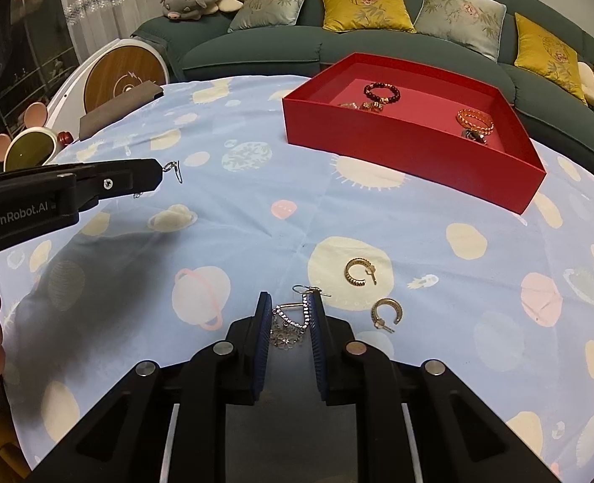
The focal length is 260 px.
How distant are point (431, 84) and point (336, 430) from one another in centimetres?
43.2

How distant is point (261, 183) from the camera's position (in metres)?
0.210

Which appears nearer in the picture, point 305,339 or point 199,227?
point 305,339

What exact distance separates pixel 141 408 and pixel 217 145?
262mm

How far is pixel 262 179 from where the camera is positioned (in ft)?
0.702

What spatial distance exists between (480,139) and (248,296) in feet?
0.889

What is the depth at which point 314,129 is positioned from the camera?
216mm

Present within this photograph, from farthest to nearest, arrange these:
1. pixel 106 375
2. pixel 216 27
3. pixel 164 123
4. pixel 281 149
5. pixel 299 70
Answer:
pixel 216 27 > pixel 299 70 > pixel 164 123 > pixel 281 149 > pixel 106 375

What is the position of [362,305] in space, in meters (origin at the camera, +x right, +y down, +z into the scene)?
(0.037, 0.036, 0.140)

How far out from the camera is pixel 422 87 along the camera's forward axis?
0.316m

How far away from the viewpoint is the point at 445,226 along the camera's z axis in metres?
0.167

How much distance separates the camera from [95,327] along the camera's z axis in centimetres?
13.6

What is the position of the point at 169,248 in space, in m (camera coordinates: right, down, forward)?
(-0.095, 0.005, 0.176)

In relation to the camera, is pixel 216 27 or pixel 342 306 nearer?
pixel 342 306

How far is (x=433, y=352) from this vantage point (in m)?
0.117

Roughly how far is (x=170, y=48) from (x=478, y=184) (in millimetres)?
1388

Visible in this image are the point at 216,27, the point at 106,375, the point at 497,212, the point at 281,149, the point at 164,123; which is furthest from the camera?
the point at 216,27

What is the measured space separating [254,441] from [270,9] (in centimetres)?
149.3

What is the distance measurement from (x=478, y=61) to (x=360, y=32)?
1.575 feet

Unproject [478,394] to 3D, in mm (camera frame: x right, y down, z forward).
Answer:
(99, 84, 97)

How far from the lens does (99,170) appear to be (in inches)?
3.51

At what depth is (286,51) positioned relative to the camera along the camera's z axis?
0.766 meters

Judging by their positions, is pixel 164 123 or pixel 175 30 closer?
pixel 164 123
